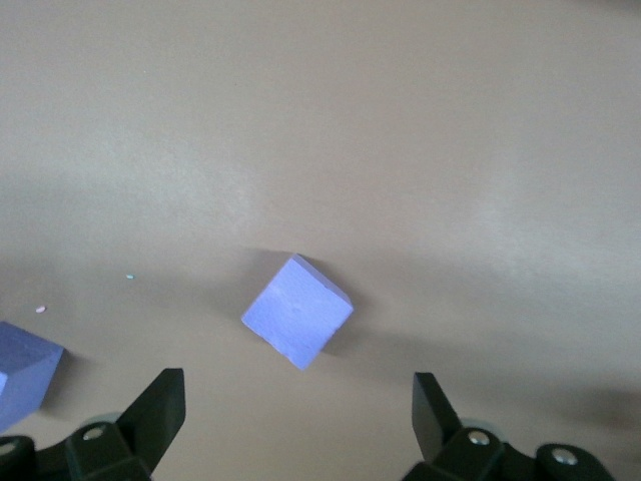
fingertip-to-purple block at pixel [298, 311] lateral offset (cm; use signs: + is right)	-0.7
up-down alignment to the purple block at pixel [298, 311], tool frame (cm; count down as positive)	-0.5
range to the purple block at pixel [298, 311] (cm)	27.7
